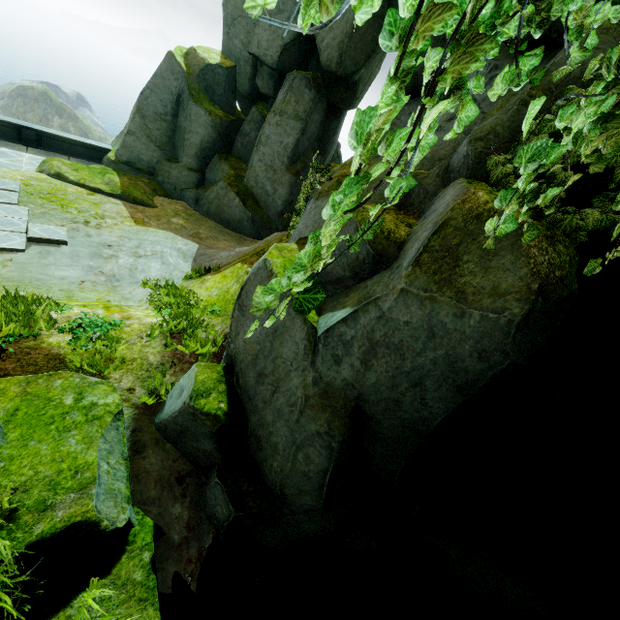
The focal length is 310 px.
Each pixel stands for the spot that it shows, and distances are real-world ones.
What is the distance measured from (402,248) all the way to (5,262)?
8679 mm

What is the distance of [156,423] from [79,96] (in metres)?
75.1

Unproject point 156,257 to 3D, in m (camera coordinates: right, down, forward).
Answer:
(-4.78, -1.64, 9.64)

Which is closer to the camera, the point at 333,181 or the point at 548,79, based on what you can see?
the point at 548,79

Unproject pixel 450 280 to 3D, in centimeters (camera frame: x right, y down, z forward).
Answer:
(131, -28, 289)

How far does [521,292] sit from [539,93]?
10.5 ft

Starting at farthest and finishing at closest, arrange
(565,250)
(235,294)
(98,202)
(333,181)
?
1. (98,202)
2. (333,181)
3. (235,294)
4. (565,250)

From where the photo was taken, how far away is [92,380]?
4125 millimetres

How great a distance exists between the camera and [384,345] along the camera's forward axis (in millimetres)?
3188

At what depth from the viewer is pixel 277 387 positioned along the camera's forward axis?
4000 millimetres

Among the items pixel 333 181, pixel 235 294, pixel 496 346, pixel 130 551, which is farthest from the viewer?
pixel 333 181

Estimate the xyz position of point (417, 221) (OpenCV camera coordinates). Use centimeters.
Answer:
(156, -129, 451)

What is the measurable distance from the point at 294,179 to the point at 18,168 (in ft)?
35.2

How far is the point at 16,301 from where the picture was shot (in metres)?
5.23

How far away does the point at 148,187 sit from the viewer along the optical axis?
13719mm

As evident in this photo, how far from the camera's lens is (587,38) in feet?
6.59

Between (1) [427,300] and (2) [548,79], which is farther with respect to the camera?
(2) [548,79]

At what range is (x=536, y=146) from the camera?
210 cm

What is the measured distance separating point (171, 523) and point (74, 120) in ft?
185

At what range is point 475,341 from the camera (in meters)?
2.72

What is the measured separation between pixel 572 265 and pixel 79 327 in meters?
6.67

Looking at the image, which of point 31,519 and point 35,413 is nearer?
point 31,519

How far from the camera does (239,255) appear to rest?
32.1 feet
